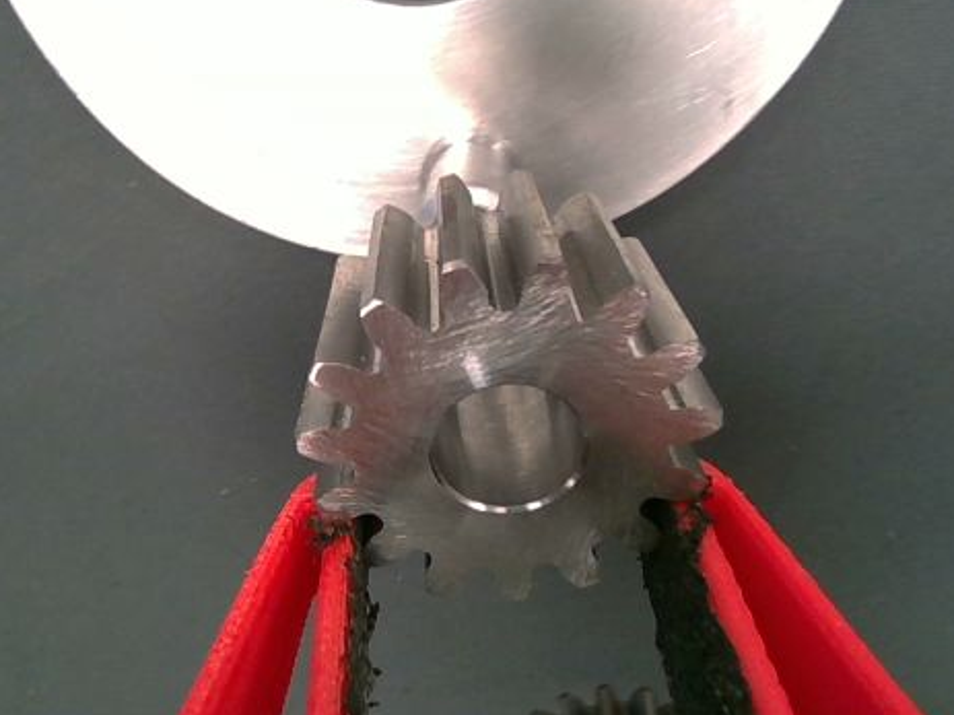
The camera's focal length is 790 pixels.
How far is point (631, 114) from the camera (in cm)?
12.5
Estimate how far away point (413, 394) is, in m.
0.07
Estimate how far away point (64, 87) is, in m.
0.14
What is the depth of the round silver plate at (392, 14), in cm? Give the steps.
Real size: about 12.4 cm
Endpoints: (19, 14), (831, 14)
Apparent size = 831 - 19 = 812 px
Depth = focal length * real size / apparent size = 790 * 12.4 / 812 = 12.1 cm
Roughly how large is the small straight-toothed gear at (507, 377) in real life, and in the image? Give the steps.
Real size: about 4.1 cm
Endpoints: (342, 514), (649, 261)
Apparent size = sqrt((649 - 342)^2 + (514 - 261)^2) = 398 px
